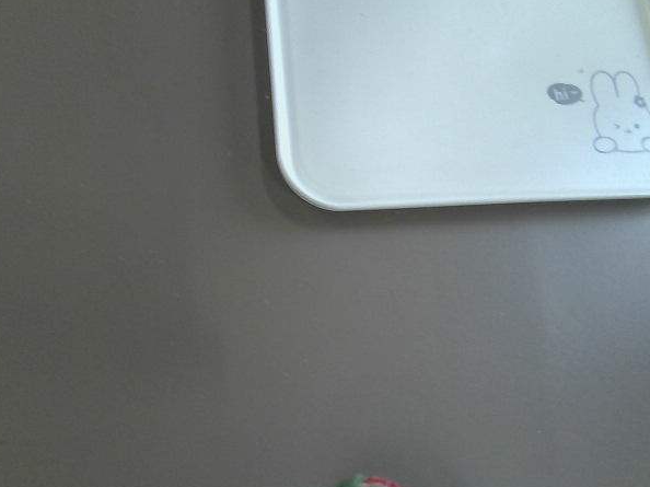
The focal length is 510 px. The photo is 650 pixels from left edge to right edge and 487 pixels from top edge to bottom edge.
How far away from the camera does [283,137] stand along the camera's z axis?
0.28 m

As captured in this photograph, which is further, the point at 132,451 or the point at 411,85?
the point at 411,85

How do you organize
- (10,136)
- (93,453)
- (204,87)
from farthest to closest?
(204,87) > (10,136) > (93,453)

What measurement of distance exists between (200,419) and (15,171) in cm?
15.0

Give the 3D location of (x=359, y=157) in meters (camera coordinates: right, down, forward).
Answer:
(0.020, -0.050, 0.296)

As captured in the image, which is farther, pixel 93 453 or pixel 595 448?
pixel 595 448

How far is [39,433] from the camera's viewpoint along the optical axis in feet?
0.74

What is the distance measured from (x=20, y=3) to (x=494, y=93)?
0.28 m

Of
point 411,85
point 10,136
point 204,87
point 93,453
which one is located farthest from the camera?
point 411,85

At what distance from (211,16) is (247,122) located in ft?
0.22

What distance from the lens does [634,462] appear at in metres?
0.29

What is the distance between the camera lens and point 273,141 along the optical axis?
11.29 inches

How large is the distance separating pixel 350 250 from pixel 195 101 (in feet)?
0.39

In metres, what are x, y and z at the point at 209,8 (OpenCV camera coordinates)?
(-0.067, -0.136, 0.297)

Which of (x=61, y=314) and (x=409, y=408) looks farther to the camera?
(x=409, y=408)

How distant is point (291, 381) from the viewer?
10.15 inches

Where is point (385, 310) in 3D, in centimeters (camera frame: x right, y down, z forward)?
(3.3, 3.7, 27.9)

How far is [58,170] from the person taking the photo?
0.26 meters

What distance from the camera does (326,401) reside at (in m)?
0.26

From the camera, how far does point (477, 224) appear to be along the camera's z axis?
306mm

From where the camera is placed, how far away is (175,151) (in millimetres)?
272

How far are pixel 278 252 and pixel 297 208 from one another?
27 mm

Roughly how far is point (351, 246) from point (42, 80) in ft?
0.60
